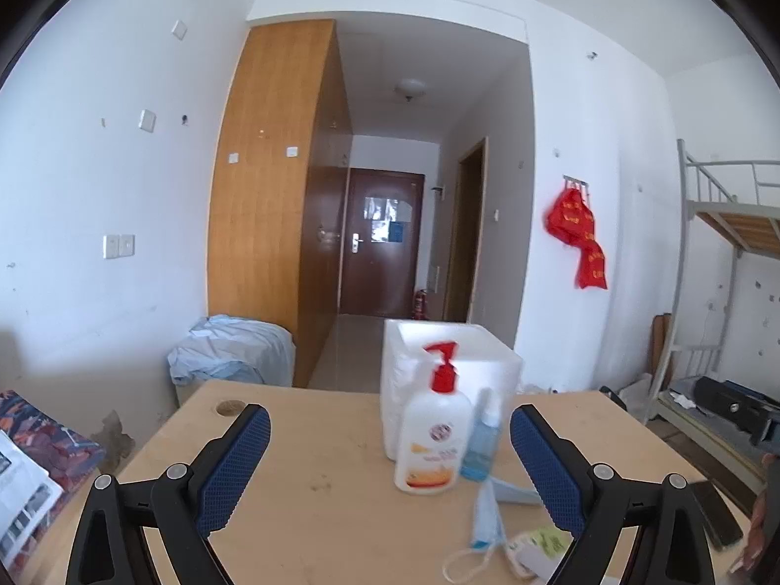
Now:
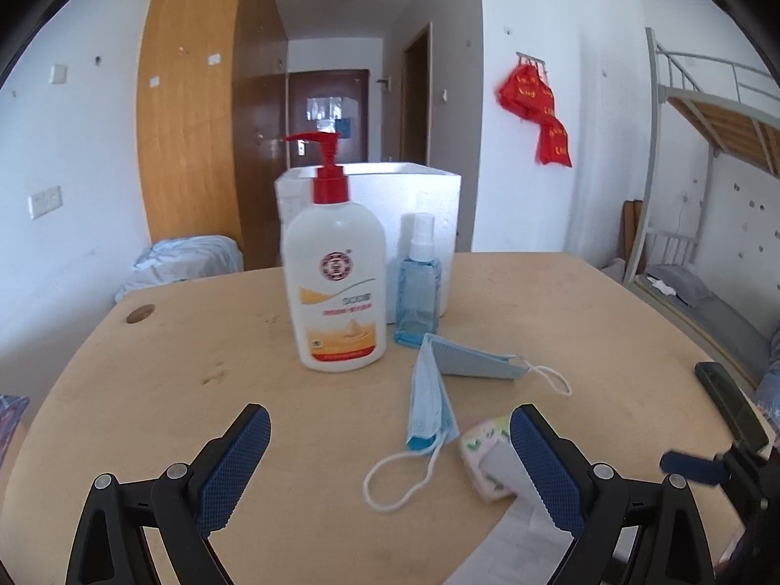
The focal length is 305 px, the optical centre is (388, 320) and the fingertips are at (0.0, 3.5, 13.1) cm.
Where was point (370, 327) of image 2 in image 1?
[451, 468]
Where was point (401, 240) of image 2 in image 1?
[477, 406]
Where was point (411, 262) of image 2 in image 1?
[482, 425]
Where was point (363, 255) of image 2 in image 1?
[457, 425]
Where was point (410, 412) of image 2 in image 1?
[474, 525]
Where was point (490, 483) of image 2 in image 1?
[522, 568]
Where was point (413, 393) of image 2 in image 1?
[477, 513]
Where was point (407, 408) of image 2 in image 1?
[472, 522]
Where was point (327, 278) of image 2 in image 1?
[432, 438]
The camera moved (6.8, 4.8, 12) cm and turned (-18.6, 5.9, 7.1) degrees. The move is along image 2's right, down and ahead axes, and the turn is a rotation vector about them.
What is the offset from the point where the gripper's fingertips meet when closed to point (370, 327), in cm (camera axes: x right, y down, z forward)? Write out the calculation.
Same point in image 1: (451, 468)
Lens distortion: too large to triangulate
Estimated depth: about 25.5 cm
Right of the camera = (x - centre x) * depth / focal length = (370 - 388) * 25.5 / 305 = -1.5 cm
Down from the camera = (y - centre y) * depth / focal length = (327 - 320) * 25.5 / 305 = 0.6 cm
Offset = (right, down, depth) - fingertips = (-1.5, 0.6, 25.5) - (0.0, 3.5, 13.1) = (-1.5, -2.9, 12.4) cm
Between the fingers? no
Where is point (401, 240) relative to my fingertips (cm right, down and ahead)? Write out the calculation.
Same point in image 1: (477, 406)
Lens distortion: too large to triangulate
Estimated depth: about 28.0 cm
Right of the camera: about 1.2 cm
Down from the camera: about -7.5 cm
Offset = (right, down, depth) - fingertips = (1.2, -7.5, 28.0) - (0.0, 3.5, 13.1) = (1.2, -11.0, 14.9) cm
Between the fingers? no
